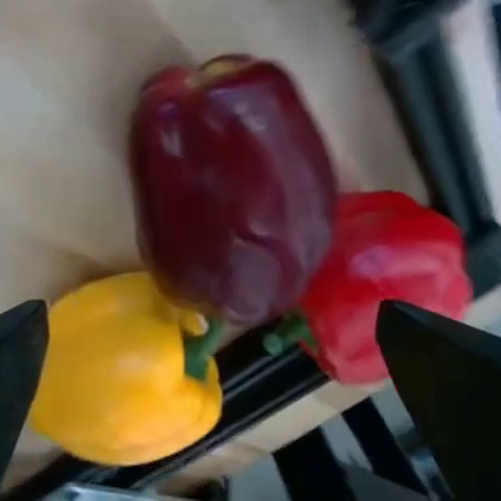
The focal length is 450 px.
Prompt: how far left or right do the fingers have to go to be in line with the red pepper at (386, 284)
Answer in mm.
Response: right 69 mm

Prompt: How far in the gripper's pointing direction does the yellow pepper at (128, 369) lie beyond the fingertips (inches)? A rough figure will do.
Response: 2 in

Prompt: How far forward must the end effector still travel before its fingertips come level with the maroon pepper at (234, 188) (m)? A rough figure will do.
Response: 0.04 m

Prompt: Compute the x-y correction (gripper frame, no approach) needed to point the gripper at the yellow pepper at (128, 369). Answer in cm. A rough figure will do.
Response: left 3 cm, then down 5 cm

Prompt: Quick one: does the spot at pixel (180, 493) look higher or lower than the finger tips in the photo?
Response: lower

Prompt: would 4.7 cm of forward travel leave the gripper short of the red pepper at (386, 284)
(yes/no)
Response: yes

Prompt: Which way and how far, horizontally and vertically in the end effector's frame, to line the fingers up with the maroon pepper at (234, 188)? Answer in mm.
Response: right 5 mm, then up 25 mm

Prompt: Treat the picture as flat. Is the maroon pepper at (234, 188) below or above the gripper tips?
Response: above

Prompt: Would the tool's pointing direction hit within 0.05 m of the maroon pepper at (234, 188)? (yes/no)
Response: yes

